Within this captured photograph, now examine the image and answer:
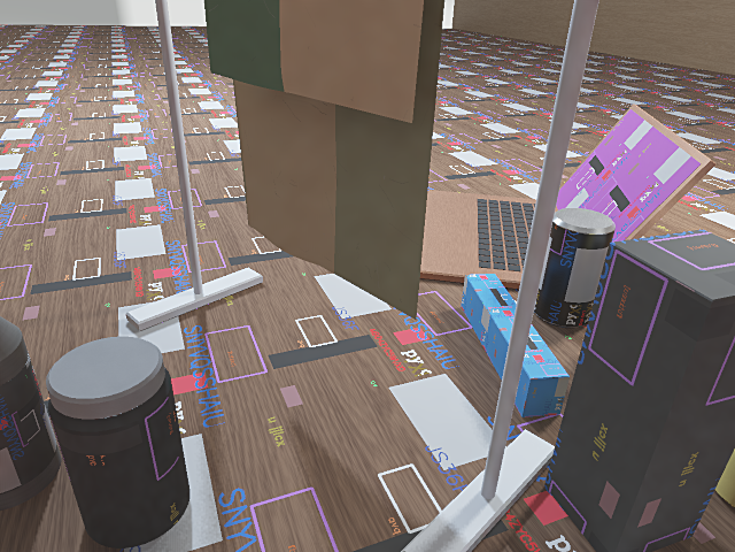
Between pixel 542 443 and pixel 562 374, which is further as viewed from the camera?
pixel 562 374

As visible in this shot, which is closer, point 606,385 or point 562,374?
point 606,385

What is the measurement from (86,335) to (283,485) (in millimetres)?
297

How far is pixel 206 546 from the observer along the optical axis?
365 mm

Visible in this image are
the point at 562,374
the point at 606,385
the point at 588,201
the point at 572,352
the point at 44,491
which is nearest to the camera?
the point at 606,385

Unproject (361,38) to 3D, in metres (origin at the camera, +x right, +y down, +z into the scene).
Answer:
(-0.004, -0.143, 0.329)

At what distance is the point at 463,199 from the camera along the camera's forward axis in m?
0.941

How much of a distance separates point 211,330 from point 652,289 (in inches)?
17.22

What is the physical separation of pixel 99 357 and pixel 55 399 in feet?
0.120

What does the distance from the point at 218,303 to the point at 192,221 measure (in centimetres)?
10.4

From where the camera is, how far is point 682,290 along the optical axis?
0.279 meters

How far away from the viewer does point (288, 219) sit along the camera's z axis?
47.5 centimetres

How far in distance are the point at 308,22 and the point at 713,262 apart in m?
0.284

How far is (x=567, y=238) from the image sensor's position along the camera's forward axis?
569mm

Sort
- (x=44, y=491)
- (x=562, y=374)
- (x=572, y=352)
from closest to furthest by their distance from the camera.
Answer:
1. (x=44, y=491)
2. (x=562, y=374)
3. (x=572, y=352)

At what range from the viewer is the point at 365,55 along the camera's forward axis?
1.083ft

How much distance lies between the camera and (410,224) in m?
0.377

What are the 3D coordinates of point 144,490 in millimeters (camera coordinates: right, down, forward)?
(-139, 133, 340)

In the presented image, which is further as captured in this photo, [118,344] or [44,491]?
[44,491]

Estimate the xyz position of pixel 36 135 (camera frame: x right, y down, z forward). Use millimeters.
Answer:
(-761, -323, 1254)

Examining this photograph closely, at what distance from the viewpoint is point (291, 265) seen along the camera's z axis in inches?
28.70

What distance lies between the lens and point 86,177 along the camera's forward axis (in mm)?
1008

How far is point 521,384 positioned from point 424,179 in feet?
0.742
